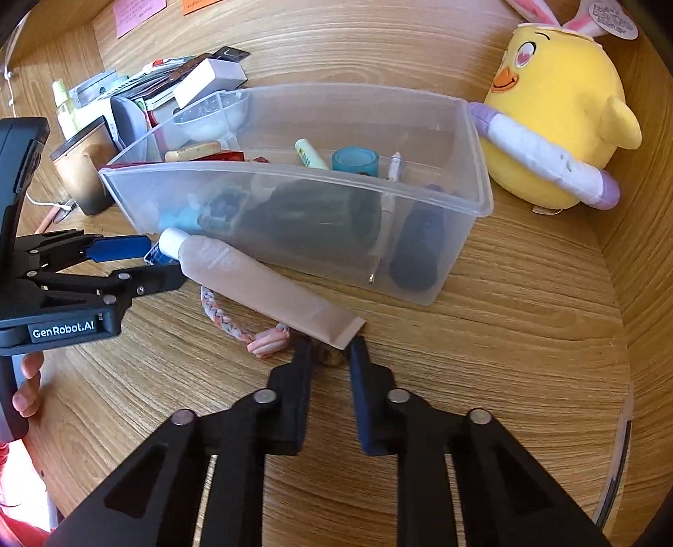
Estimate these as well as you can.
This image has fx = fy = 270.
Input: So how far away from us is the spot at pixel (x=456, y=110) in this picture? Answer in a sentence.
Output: By my estimate, the spot at pixel (x=456, y=110) is 0.174 meters from the camera.
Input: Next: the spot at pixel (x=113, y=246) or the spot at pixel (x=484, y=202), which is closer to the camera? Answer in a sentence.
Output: From the camera's viewpoint, the closer of the spot at pixel (x=113, y=246) and the spot at pixel (x=484, y=202) is the spot at pixel (x=484, y=202).
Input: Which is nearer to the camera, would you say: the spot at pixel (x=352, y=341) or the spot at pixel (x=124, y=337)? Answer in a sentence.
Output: Of the two, the spot at pixel (x=352, y=341) and the spot at pixel (x=124, y=337), the one nearest the camera is the spot at pixel (x=352, y=341).
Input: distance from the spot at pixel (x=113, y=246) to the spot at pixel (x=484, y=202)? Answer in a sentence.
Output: Going straight from the spot at pixel (x=113, y=246) to the spot at pixel (x=484, y=202) covers 0.229 meters.
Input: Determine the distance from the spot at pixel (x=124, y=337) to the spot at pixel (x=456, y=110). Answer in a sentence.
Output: The spot at pixel (x=124, y=337) and the spot at pixel (x=456, y=110) are 0.304 meters apart.
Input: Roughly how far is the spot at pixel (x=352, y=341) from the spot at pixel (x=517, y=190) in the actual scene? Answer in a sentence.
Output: The Euclidean distance from the spot at pixel (x=352, y=341) to the spot at pixel (x=517, y=190) measures 0.174 meters.
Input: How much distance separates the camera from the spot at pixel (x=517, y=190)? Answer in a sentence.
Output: By my estimate, the spot at pixel (x=517, y=190) is 0.169 meters from the camera.
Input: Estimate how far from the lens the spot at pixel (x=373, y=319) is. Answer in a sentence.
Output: The distance from the camera to the spot at pixel (x=373, y=319) is 0.139 meters.
